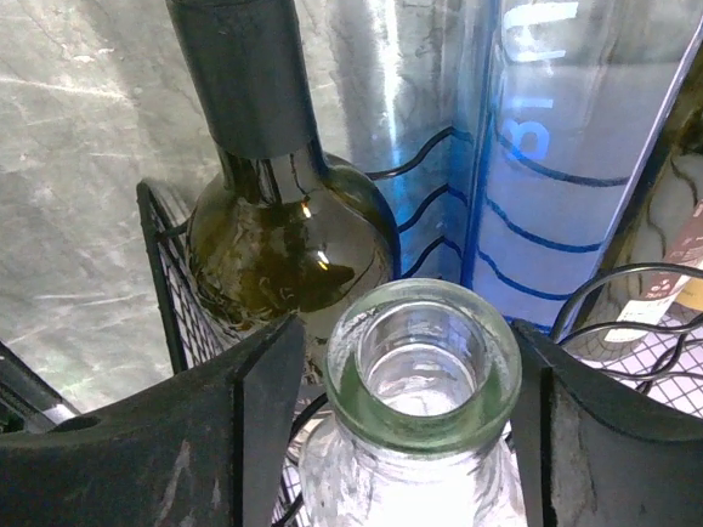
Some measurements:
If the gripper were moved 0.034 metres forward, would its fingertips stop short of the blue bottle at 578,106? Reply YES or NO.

YES

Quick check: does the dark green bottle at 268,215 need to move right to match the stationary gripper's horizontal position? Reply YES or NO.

YES

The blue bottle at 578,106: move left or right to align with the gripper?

left

